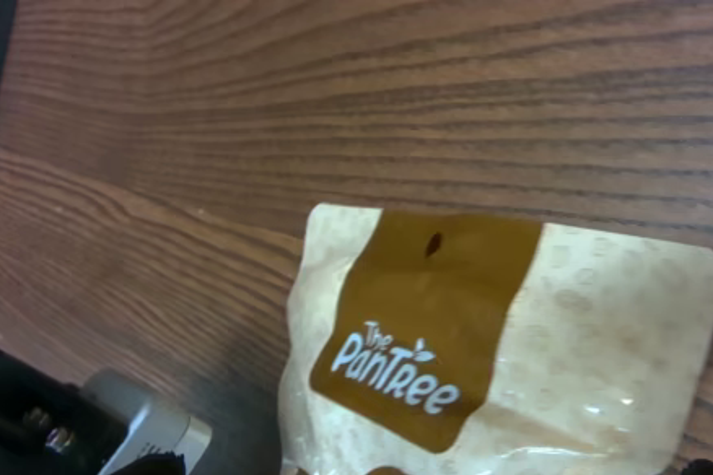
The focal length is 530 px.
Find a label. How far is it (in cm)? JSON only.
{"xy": [406, 363], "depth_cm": 17.0}
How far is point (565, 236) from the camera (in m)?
0.161
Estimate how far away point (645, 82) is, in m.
0.155
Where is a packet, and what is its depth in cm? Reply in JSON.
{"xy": [503, 335], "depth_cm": 15.9}
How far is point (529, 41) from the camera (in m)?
0.174
